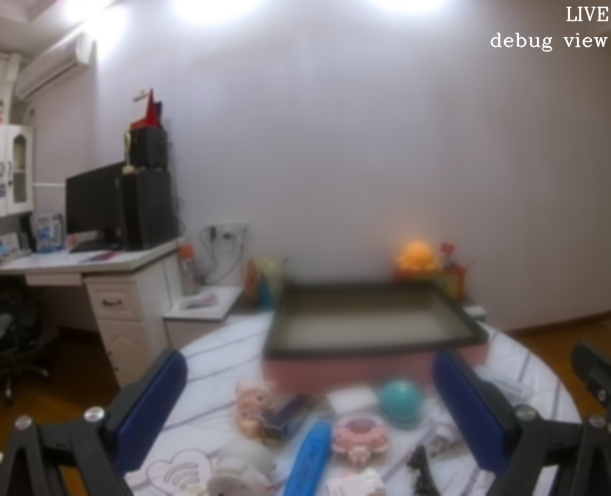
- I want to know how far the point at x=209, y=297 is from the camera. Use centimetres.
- 130.2 centimetres
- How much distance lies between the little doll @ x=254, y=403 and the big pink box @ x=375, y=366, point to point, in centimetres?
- 14.0 centimetres
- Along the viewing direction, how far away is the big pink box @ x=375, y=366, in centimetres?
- 31.2 centimetres
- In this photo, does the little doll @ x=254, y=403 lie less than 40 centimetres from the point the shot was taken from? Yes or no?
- yes
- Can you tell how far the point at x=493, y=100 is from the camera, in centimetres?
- 130.1 centimetres
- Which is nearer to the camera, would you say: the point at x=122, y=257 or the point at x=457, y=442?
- the point at x=457, y=442
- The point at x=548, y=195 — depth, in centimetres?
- 136.9 centimetres
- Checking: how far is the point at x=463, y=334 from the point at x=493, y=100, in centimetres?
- 160.8 centimetres
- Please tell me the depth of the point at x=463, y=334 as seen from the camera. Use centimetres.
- 36.2 centimetres
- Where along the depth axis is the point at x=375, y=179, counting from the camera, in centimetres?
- 143.6 centimetres
